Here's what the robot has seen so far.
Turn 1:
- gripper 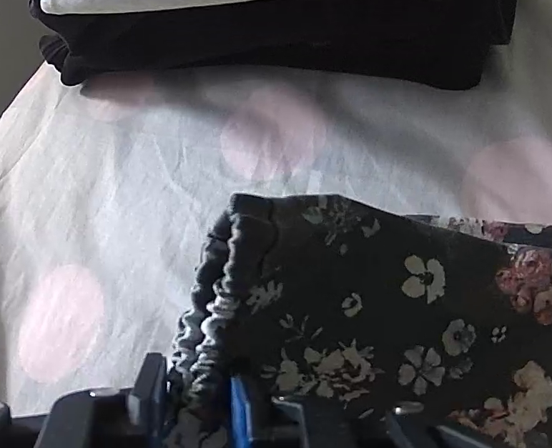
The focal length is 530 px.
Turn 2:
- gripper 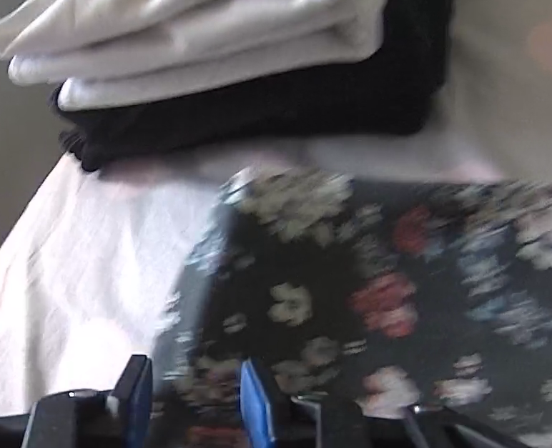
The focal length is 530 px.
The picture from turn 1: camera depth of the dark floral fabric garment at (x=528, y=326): 18.5cm
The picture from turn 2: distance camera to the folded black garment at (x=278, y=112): 37.6cm
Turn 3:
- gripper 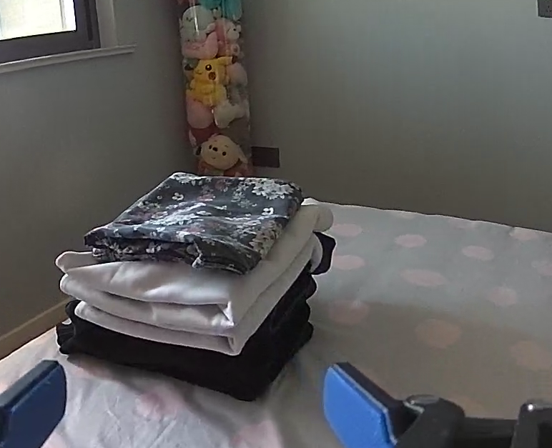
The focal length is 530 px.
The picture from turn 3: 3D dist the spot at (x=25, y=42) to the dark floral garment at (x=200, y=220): 124.1cm
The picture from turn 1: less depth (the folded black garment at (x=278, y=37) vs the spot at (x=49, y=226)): the folded black garment at (x=278, y=37)
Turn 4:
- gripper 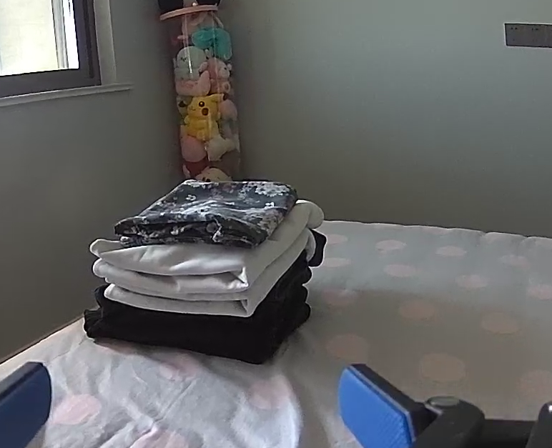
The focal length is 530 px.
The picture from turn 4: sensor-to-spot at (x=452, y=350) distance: 75.2cm
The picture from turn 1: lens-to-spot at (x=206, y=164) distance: 34.4cm
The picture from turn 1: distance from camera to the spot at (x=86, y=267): 33.5cm
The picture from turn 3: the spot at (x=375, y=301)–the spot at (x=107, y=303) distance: 44.3cm
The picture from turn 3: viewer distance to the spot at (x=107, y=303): 61.9cm
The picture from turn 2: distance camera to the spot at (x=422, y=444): 7.7cm
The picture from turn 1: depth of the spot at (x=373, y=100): 32.2cm
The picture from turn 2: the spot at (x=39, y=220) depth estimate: 51.9cm
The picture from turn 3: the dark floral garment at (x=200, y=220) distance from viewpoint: 65.6cm
